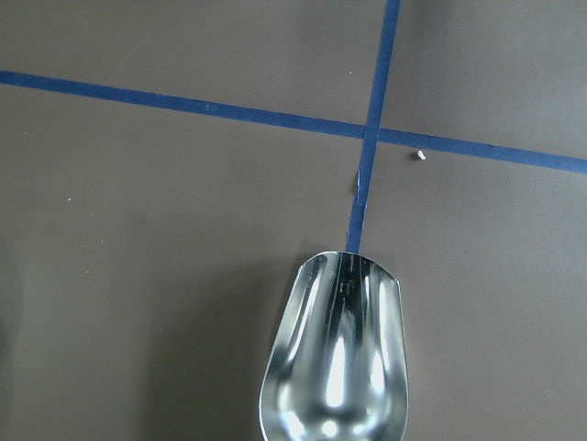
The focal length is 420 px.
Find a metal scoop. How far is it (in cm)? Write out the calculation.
Pixel: (334, 367)
Edges: (272, 346), (404, 346)
Size in pixels = 404 - 272 = 132 px
Actual size ≈ 9.2 cm
Distance from the camera = focal length · actual size / size in pixels = 420 · 9.2 / 132 = 29.3 cm
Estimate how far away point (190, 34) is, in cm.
31.4
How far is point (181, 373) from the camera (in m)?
0.32
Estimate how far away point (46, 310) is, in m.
0.32
